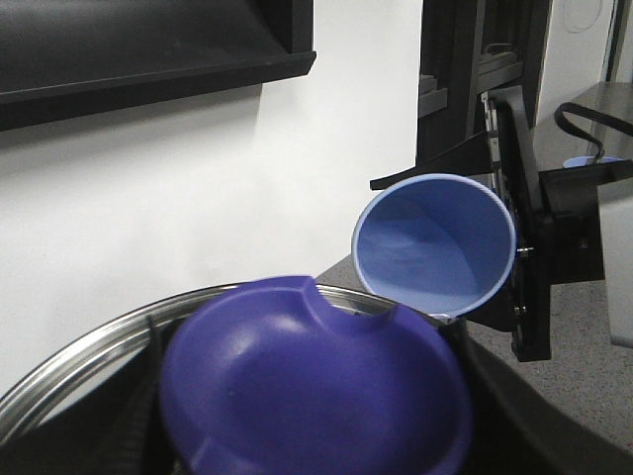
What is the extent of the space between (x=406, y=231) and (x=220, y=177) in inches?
11.01

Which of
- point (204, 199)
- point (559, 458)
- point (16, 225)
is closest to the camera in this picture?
point (559, 458)

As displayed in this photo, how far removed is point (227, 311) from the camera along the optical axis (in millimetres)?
103

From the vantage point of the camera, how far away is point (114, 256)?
1.470 ft

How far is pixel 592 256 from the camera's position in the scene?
25.7cm

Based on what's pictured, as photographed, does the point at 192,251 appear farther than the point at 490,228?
Yes

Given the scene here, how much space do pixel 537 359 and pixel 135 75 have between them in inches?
12.77

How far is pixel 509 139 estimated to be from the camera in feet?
0.914

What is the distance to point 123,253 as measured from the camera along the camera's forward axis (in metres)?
0.455

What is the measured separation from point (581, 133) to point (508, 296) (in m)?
0.106

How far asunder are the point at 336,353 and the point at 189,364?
0.028 m

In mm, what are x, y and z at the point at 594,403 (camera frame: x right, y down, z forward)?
(273, 183, 483)

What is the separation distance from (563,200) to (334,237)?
491 millimetres

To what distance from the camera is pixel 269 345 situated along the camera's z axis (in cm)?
9.9

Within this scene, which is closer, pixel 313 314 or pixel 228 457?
pixel 228 457

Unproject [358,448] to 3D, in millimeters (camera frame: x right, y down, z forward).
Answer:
(7, 39, 83)

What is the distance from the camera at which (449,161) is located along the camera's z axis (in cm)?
28.7

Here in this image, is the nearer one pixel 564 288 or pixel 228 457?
pixel 228 457

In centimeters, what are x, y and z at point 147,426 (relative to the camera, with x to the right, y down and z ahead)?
(-2.7, 3.3, 7.9)

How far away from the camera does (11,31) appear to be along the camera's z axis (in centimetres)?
30.0

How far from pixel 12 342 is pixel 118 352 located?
26.0 cm

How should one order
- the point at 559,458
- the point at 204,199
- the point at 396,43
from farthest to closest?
1. the point at 396,43
2. the point at 204,199
3. the point at 559,458

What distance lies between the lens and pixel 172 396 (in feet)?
0.274
